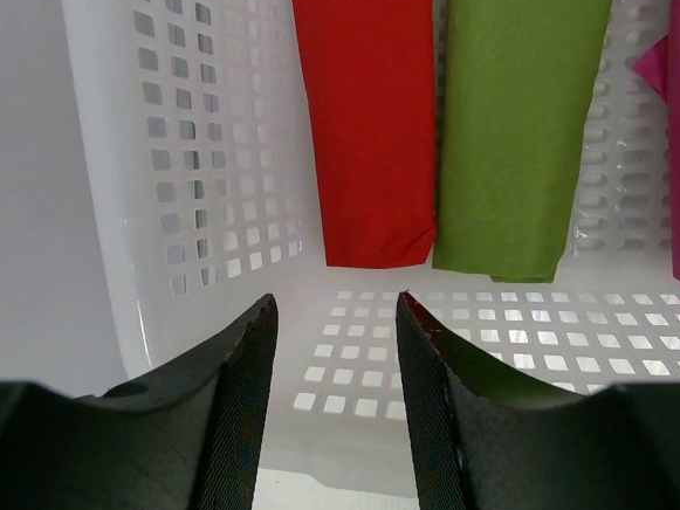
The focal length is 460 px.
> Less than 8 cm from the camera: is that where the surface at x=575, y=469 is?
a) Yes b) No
a
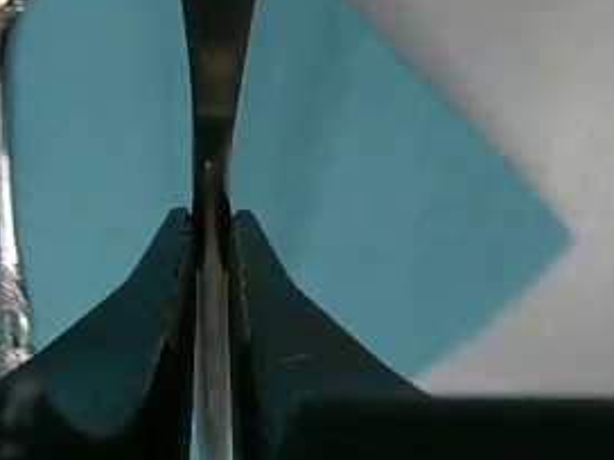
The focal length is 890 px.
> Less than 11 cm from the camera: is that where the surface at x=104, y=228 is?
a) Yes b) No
b
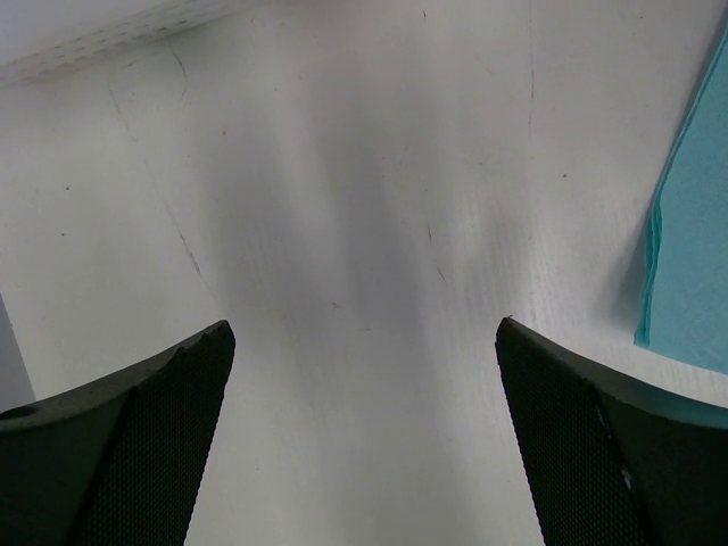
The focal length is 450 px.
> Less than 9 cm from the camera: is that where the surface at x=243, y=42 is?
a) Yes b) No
b
